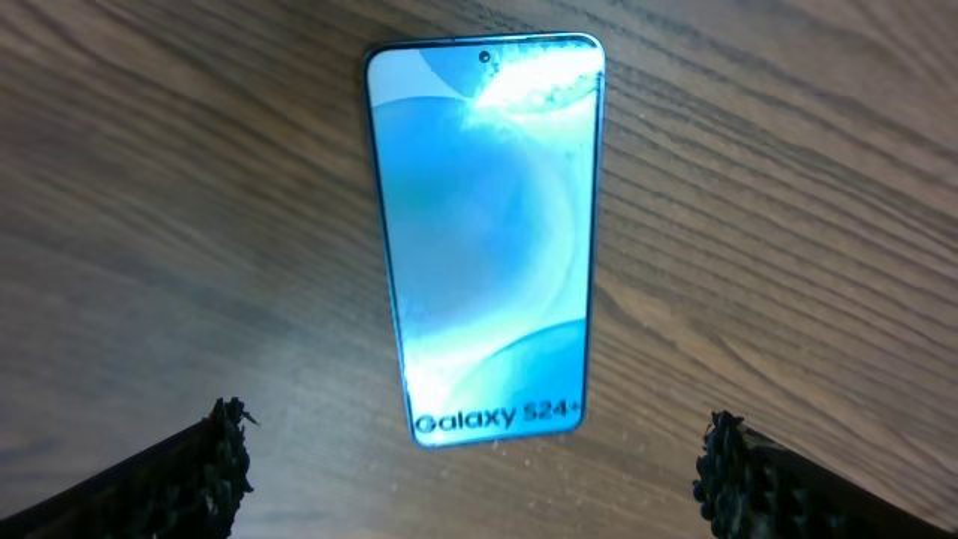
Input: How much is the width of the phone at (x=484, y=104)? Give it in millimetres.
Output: Close to 75 millimetres.
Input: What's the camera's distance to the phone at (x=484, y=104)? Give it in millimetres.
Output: Approximately 155 millimetres.
